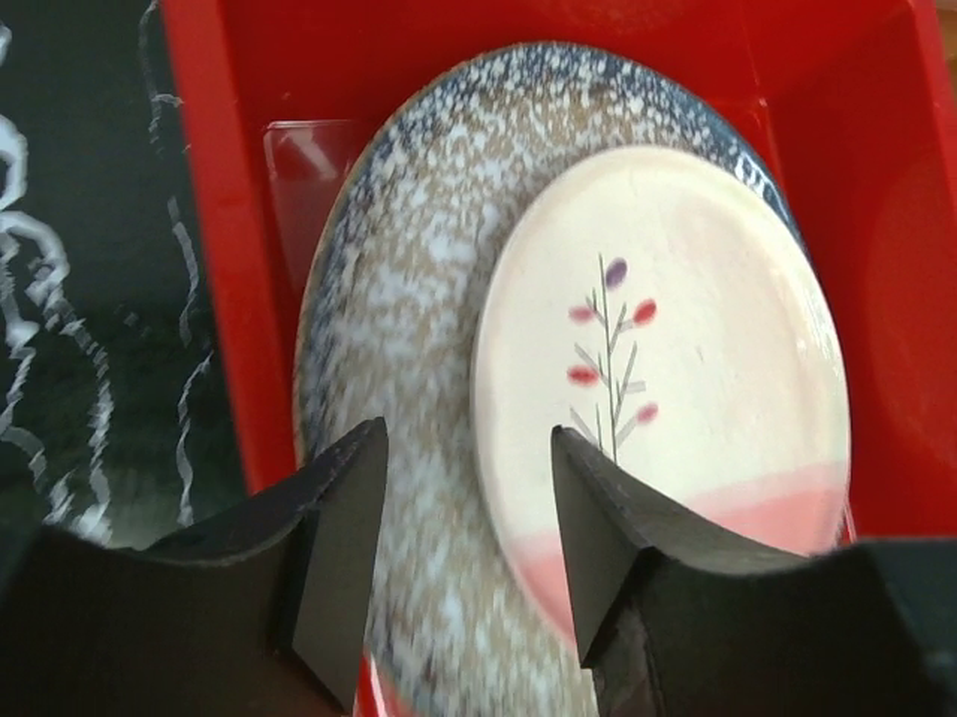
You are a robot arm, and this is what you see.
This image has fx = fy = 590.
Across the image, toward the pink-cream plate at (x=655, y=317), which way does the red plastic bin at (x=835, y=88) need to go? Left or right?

Left.

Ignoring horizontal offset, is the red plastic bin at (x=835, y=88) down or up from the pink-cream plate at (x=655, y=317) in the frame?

Up.

